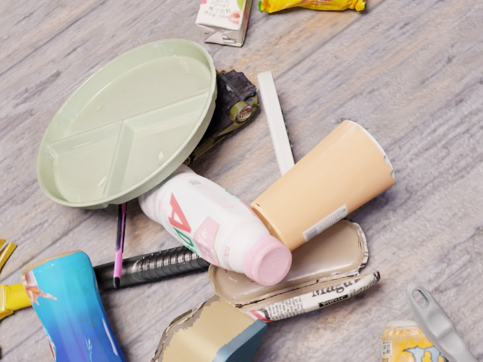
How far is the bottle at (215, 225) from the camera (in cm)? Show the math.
Edge pixels: (159, 185), (285, 276)
True size ≈ 14.9 cm
Apparent size = √((285 - 159)² + (276 - 185)²) = 155 px
Focal length ≈ 580 px
Depth = focal length × true size / apparent size = 580 × 14.9 / 155 = 55.8 cm
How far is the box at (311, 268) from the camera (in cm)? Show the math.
Edge pixels: (216, 295), (367, 243)
True size ≈ 15.4 cm
Apparent size = √((367 - 216)² + (295 - 243)²) = 160 px
Depth = focal length × true size / apparent size = 580 × 15.4 / 160 = 55.8 cm
